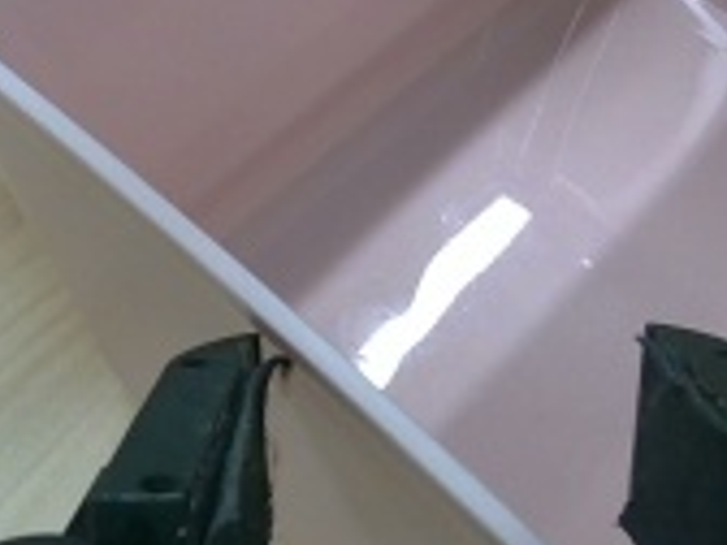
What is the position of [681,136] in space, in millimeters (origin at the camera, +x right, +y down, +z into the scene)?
(90, -38, 265)

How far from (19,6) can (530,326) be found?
135 mm

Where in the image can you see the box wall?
[67,97]

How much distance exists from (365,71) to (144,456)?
0.647 ft

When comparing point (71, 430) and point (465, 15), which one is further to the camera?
point (465, 15)

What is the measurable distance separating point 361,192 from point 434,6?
0.058 metres

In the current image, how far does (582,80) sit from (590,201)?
41 mm

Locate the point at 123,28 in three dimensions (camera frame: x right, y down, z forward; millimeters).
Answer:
(-49, -50, 198)

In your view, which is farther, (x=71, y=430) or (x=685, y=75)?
(x=685, y=75)

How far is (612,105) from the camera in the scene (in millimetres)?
270

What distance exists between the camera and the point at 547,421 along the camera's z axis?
0.223 meters

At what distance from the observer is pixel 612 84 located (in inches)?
10.78

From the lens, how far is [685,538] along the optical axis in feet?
0.279

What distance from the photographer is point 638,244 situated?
0.813 feet

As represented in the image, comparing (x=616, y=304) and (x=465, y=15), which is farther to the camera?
(x=465, y=15)

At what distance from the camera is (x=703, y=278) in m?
0.243

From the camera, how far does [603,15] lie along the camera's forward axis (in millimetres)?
285

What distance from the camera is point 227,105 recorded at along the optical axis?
23.1 cm
